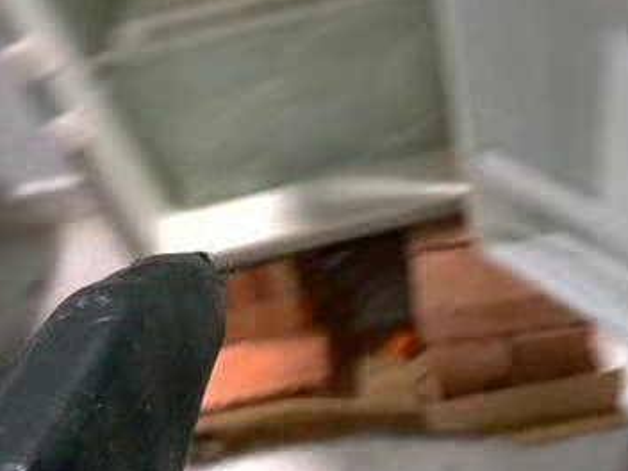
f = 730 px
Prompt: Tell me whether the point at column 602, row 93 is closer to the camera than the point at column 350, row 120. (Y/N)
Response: Y

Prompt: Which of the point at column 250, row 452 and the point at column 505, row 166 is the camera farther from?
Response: the point at column 250, row 452

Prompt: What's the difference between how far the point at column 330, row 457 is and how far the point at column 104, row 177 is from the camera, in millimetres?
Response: about 119 mm

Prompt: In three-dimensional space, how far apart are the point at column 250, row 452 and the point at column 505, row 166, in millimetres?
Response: about 528 mm

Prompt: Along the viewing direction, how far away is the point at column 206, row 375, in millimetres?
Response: about 104 mm

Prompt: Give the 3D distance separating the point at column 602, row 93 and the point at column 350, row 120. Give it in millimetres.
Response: about 366 mm

